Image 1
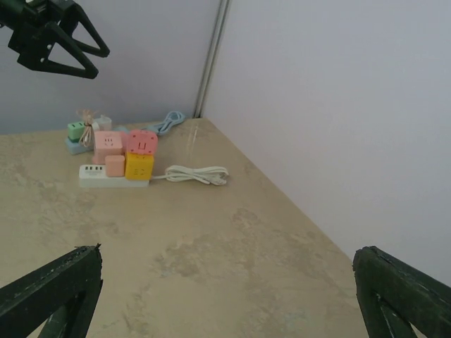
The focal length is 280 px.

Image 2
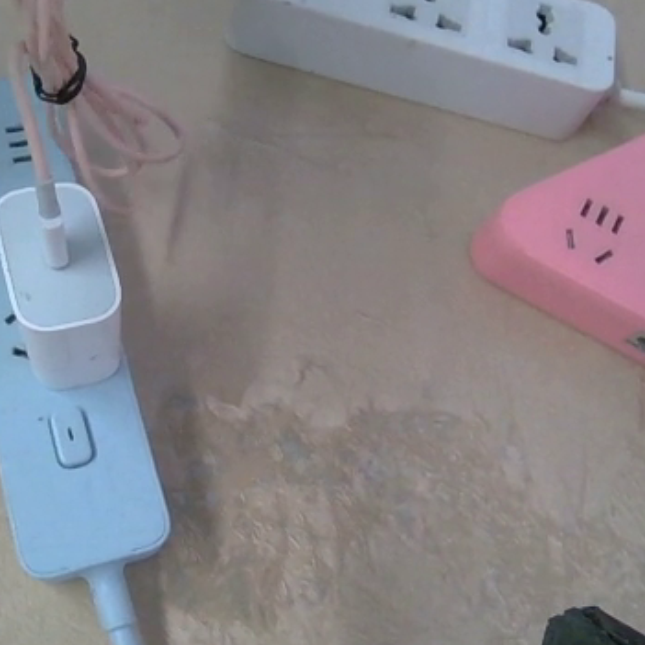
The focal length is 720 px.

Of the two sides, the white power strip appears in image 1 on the left.
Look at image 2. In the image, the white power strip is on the right.
